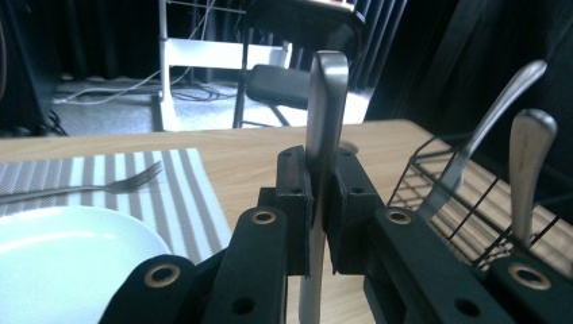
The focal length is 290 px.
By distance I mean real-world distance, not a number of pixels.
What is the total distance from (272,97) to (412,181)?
0.777 m

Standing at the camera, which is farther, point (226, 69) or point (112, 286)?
point (226, 69)

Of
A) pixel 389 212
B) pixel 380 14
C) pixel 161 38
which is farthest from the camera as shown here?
pixel 380 14

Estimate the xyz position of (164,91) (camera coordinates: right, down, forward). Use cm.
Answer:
(-71.5, -41.7, 170.8)

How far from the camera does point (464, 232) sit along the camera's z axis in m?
0.395

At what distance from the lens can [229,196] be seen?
0.363 metres

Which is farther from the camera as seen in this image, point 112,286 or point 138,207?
point 138,207

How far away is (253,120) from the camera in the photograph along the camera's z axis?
176.9 cm

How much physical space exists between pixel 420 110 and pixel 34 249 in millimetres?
1644

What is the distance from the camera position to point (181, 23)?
1.801 metres

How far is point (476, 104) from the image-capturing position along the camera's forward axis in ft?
4.445

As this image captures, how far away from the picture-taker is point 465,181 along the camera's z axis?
0.505 metres

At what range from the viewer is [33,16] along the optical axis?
4.259 ft

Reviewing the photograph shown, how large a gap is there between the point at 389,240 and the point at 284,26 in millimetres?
1058

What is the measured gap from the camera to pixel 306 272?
0.083 m

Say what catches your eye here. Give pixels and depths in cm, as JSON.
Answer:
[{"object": "knife", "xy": [322, 128], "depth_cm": 8.2}]

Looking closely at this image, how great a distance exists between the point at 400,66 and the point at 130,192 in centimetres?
140.0

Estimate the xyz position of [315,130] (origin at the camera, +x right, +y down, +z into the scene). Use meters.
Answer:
(0.008, -0.009, 0.083)
